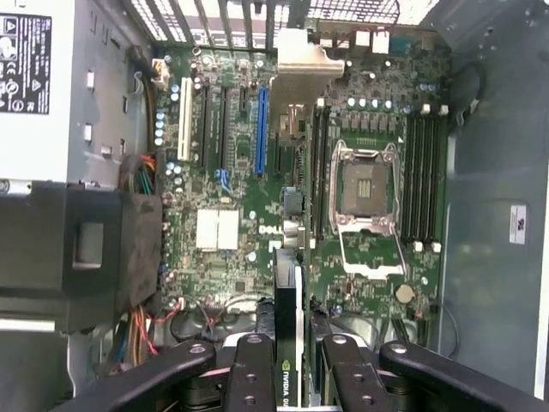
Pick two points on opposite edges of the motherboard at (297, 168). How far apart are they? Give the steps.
Real size ≈ 31.2 cm
Edges: (157, 163), (443, 175)
Apparent size = √((443 - 157)² + (175 - 163)²) = 286 px
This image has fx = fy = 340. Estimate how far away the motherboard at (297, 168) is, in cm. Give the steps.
Distance from the camera = focal length · real size / apparent size = 340 · 31.2 / 286 = 37.1 cm
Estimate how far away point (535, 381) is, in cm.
23.0
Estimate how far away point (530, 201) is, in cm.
24.8
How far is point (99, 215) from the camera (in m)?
0.237
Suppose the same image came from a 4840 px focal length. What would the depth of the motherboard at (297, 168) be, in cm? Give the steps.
Distance from the camera = focal length · real size / apparent size = 4840 · 31.2 / 286 = 528.0 cm
